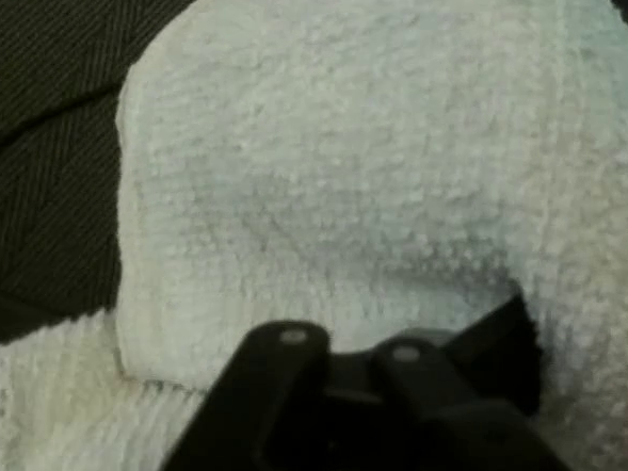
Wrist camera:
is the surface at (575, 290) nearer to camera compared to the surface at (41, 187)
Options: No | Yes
Yes

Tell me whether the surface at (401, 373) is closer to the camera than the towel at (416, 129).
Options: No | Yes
Yes

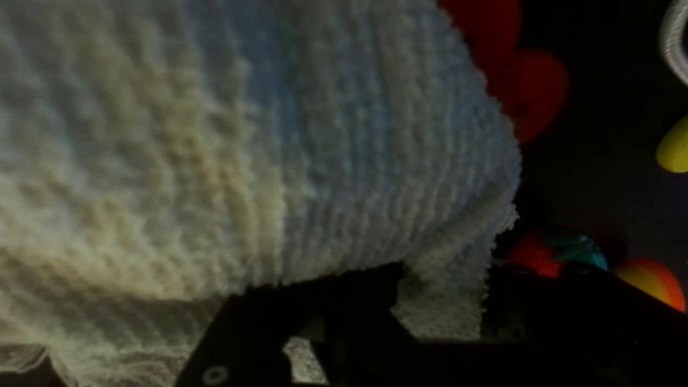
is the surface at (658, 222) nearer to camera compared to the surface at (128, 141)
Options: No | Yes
No

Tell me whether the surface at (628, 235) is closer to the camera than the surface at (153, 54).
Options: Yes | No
No

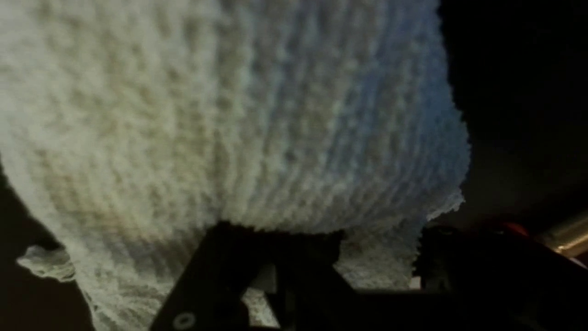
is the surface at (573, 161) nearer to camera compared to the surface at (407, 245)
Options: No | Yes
No

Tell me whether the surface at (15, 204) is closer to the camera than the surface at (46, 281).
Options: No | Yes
Yes

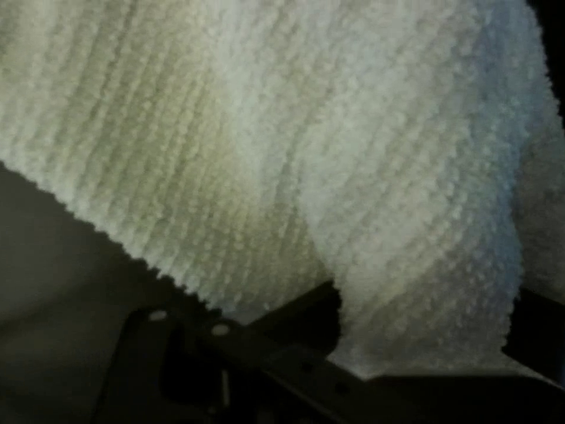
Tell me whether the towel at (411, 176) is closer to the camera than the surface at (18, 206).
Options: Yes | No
Yes

